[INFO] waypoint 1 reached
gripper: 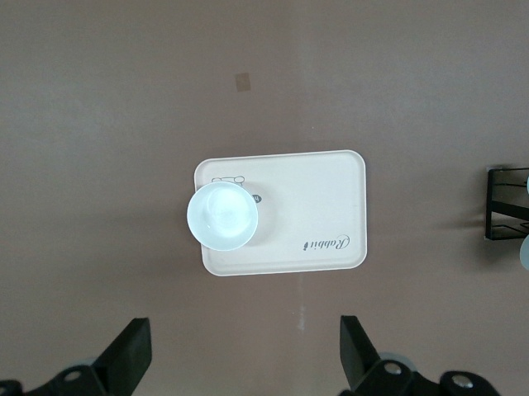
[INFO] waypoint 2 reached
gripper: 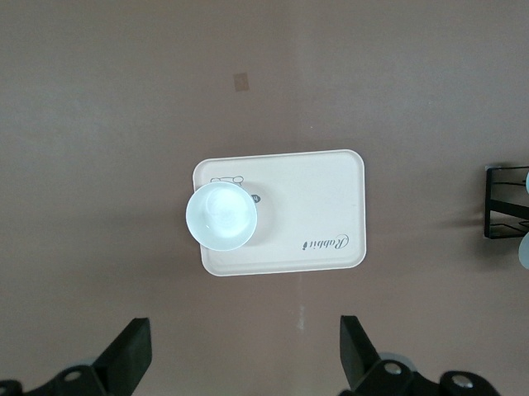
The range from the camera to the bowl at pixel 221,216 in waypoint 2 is 22.6 inches.
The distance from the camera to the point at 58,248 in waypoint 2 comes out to 23.7 inches.
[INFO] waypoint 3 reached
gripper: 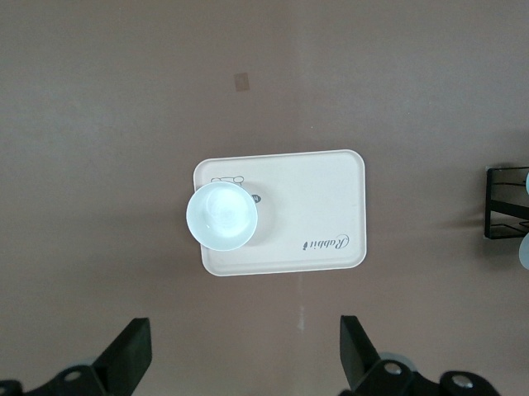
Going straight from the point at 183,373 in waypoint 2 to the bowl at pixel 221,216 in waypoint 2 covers 13.3 inches.
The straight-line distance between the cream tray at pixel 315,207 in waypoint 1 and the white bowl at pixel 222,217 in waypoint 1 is 6.7 inches.
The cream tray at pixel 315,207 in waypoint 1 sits 23.0 inches from the camera.
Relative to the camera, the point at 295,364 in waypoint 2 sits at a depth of 25.0 inches.
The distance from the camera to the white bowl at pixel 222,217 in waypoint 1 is 22.6 inches.
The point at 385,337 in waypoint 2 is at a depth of 24.6 inches.
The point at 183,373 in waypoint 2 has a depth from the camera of 25.2 inches.
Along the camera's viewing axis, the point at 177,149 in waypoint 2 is 22.5 inches out.
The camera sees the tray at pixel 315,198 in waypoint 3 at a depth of 22.9 inches.
